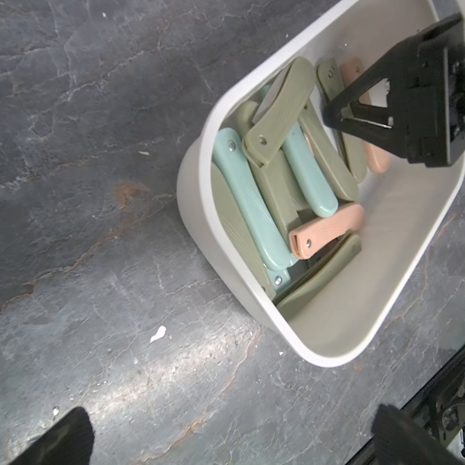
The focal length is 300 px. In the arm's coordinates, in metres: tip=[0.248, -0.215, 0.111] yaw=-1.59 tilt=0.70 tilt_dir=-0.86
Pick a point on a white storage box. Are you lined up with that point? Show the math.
White storage box: pixel (423, 238)
Going straight down, the gripper lands at: (140, 334)
Gap right in the image ≈ 0.194 m
Gap up in the image ≈ 0.054 m
Image right, in the arm's axes = (cos(yaw), sin(yaw)) = (cos(-1.59), sin(-1.59)) = (-0.019, -1.000)
Image up, in the arm's axes = (-sin(yaw), cos(yaw)) = (1.000, -0.019)
Move = gap right × image right + gap up × image up = 0.194 × (-0.019, -1.000) + 0.054 × (1.000, -0.019) = (0.050, -0.195) m
Target = tip + move = (0.248, -0.215) + (0.050, -0.195) = (0.298, -0.410) m
Distance to move = √(0.050² + (-0.195)²) = 0.201 m
Lined up (within 0.02 m)? 0.201 ≥ 0.02, so no
